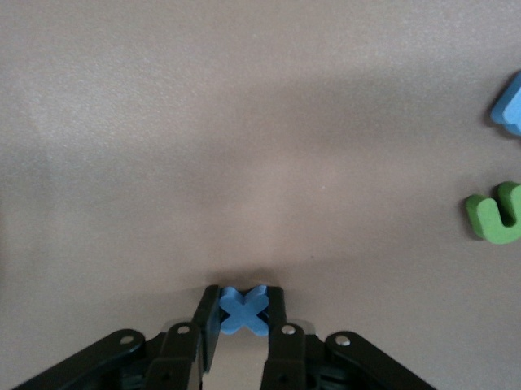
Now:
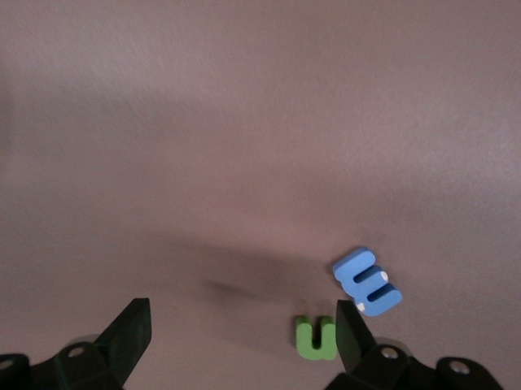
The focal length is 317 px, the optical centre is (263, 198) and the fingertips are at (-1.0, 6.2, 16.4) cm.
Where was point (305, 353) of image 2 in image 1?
[499, 237]
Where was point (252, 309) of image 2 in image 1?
[407, 215]
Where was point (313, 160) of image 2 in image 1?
out of view
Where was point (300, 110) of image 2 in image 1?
out of view
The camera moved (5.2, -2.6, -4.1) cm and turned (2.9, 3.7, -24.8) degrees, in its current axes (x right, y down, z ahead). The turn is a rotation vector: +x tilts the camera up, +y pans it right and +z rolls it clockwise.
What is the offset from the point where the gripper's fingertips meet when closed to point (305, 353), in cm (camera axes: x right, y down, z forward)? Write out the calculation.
Match in image 1: (499, 237)
Lens distortion: small
With the camera's turn undone = (499, 237) rotated by (-2.9, -3.7, 24.8) degrees = (433, 340)
Parallax in x = 433 - 305 = 128 px
Pixels from centre = 433 - 263 = 170 px
Depth = (focal length × move right - pixels from centre × move ahead) / parallax = (317 × 5.2 - 170 × (-4.1)) / 128 = (1648.4 - (-697)) / 128 = 2345.4 / 128 = 18.3 cm
Right of the camera = (x - centre x) × depth / focal length = (305 - 263) × 18.3 / 317 = 2.4 cm
Down from the camera = (y - centre y) × depth / focal length = (353 - 198) × 18.3 / 317 = 8.9 cm
From the fingertips = (right, down, depth) - fingertips = (2.4, 8.9, 18.3) - (-1.0, 6.2, 16.4) = (3.4, 2.7, 1.9) cm
Would the fingertips close on that exact spot? no
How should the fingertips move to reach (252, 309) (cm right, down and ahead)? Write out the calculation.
Match in image 1: (407, 215)
Lens distortion: small
With the camera's turn undone = (407, 215) rotated by (-2.9, -3.7, 24.8) degrees = (361, 284)
Parallax in x = 361 - 252 = 109 px
Pixels from centre = 361 - 263 = 98 px
Depth = (focal length × move right - pixels from centre × move ahead) / parallax = (317 × 5.2 - 98 × (-4.1)) / 109 = (1648.4 - (-401.8)) / 109 = 2050.2 / 109 = 18.8 cm
Right of the camera = (x - centre x) × depth / focal length = (252 - 263) × 18.8 / 317 = -0.7 cm
Down from the camera = (y - centre y) × depth / focal length = (309 - 198) × 18.8 / 317 = 6.6 cm
From the fingertips = (right, down, depth) - fingertips = (-0.7, 6.6, 18.8) - (-1.0, 6.2, 16.4) = (0.3, 0.4, 2.4) cm
Would the fingertips close on that exact spot? no
